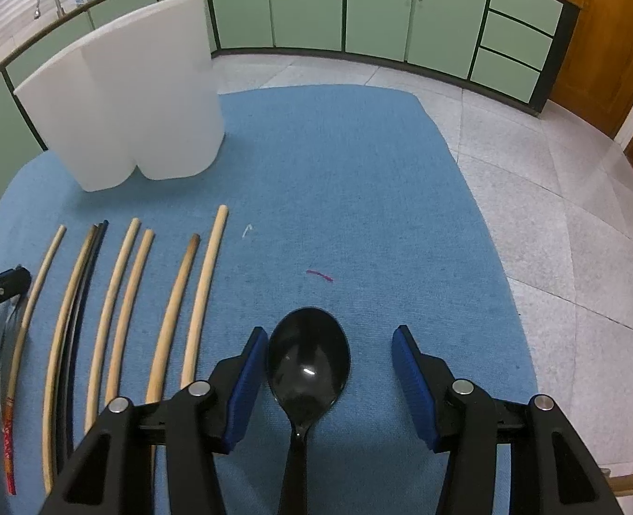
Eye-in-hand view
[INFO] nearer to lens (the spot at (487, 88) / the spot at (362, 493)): the spot at (362, 493)
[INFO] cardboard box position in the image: no cardboard box in view
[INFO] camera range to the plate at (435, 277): plate not visible
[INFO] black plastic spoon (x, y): (308, 368)
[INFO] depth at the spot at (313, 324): 117 mm
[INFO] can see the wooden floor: no
